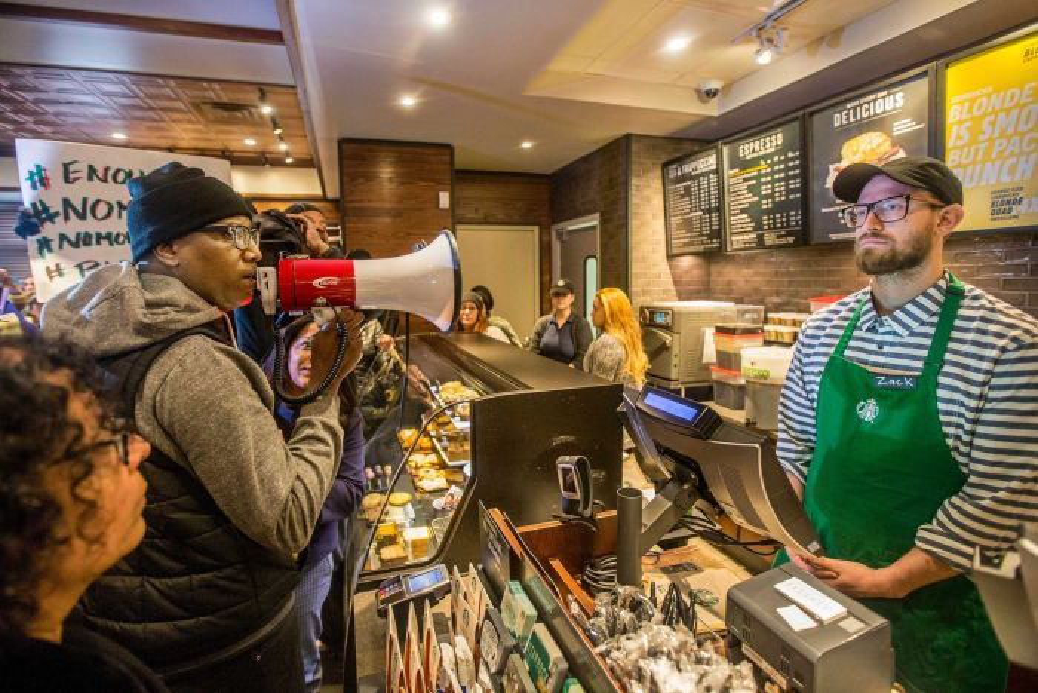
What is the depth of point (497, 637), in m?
0.845
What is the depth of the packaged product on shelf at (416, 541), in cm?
170.2
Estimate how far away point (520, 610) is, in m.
0.836
